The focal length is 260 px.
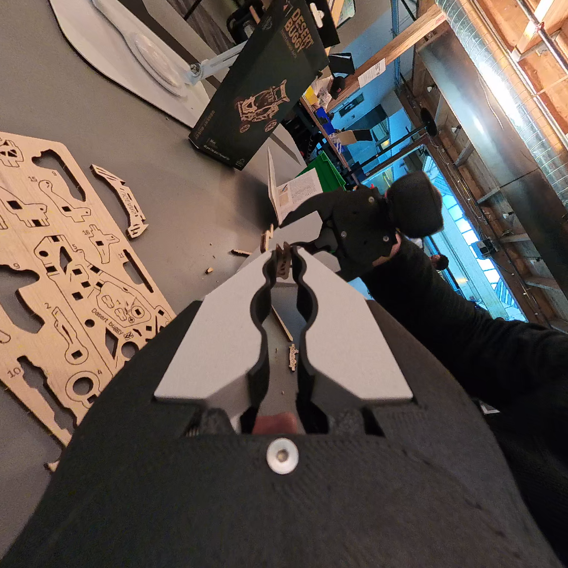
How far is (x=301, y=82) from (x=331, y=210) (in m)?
0.20

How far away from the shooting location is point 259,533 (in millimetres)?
41

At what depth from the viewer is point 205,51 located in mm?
540

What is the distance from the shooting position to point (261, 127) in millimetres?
338

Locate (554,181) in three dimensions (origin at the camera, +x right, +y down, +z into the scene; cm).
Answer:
(320.6, -122.7, 301.6)

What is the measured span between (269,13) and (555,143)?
4.33 metres

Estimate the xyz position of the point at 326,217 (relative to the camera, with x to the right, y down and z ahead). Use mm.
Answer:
(42, -66, 250)

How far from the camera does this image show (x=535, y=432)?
0.25 metres

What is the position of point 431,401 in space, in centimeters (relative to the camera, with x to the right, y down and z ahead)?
(3.6, 2.8, 6.3)

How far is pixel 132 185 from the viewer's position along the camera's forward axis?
203mm

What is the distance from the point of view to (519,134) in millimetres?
3138

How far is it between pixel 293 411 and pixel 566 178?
437.0 cm

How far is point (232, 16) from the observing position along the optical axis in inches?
100.02

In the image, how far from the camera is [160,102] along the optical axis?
28.7 centimetres

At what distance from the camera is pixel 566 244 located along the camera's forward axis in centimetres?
331.6

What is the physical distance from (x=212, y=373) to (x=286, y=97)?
14.51 inches

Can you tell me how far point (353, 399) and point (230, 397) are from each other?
3.1cm

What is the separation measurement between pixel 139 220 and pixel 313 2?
29.4 centimetres
